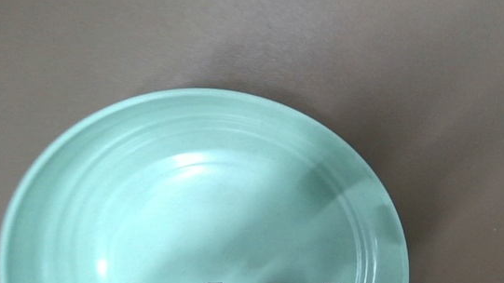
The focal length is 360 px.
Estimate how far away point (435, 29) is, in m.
0.180
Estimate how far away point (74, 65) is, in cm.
17.7
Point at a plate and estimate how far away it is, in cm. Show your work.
Pixel: (174, 191)
Edges: (4, 217), (406, 254)
Apparent span = sqrt((406 - 4)**2 + (254 - 217)**2) = 404 px
Actual span ~ 19.2 cm
Distance = focal length * actual span / apparent span = 360 * 19.2 / 404 = 17.1 cm
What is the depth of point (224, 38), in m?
0.177
